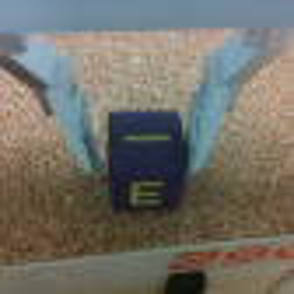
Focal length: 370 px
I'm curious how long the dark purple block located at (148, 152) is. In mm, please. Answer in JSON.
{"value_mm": 49}
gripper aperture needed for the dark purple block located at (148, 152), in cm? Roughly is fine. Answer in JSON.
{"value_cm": 3}
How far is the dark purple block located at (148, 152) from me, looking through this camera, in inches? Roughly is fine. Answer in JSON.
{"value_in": 7}
